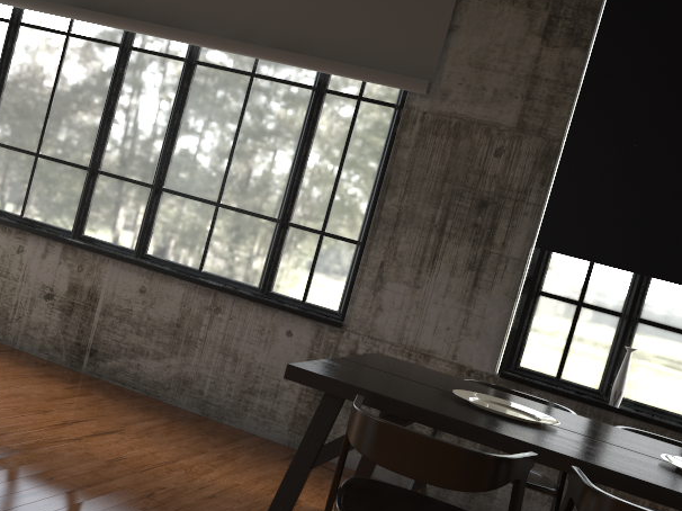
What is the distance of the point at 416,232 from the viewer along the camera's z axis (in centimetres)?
719

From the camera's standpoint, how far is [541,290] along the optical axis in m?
7.02

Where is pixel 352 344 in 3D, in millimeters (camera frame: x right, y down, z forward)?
(84, 653, 7271)

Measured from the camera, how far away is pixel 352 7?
7.39m

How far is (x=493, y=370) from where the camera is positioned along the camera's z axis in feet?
22.9

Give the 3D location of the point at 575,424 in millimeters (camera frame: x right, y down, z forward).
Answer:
(1190, 863, 5146)

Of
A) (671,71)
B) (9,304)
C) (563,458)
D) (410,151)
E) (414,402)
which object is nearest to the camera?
(563,458)

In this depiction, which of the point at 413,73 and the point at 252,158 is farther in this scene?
the point at 252,158

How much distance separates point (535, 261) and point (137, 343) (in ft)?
10.2

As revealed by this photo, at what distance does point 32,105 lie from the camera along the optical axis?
8.30 m

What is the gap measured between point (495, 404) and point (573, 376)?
205cm

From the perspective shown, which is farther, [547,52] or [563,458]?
[547,52]

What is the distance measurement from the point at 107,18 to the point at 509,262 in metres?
3.67

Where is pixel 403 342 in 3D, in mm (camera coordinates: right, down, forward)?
(443, 625, 7166)

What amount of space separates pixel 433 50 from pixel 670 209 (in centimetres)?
195

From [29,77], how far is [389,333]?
12.5 feet

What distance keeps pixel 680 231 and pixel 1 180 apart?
5.38m

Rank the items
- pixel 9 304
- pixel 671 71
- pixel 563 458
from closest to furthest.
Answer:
1. pixel 563 458
2. pixel 671 71
3. pixel 9 304

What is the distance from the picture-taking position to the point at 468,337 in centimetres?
704

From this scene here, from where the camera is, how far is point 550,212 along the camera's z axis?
274 inches

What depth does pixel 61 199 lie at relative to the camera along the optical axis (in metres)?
8.16

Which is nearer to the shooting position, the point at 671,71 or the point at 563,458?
the point at 563,458

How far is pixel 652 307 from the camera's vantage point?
6.81 meters
